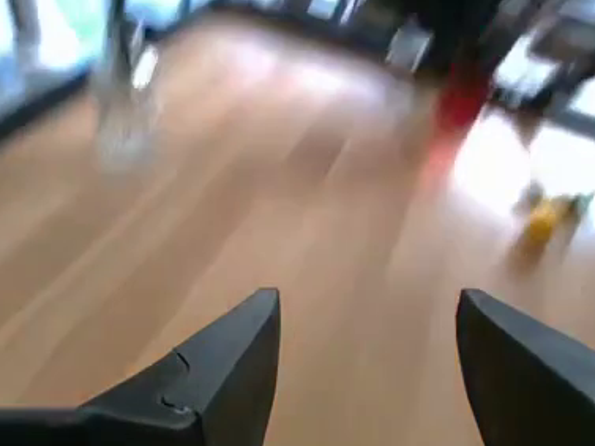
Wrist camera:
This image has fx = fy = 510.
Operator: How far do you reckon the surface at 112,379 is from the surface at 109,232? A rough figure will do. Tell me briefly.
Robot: It's about 5 in.
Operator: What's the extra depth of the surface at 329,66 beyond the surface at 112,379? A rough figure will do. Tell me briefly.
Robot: I'd say 14 in.
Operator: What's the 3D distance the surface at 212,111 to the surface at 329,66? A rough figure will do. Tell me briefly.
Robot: They're about 8 in apart.
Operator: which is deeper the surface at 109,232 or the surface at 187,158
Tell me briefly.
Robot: It would be the surface at 187,158.
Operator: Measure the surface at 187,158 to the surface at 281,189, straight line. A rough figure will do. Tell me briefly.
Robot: About 4 in.
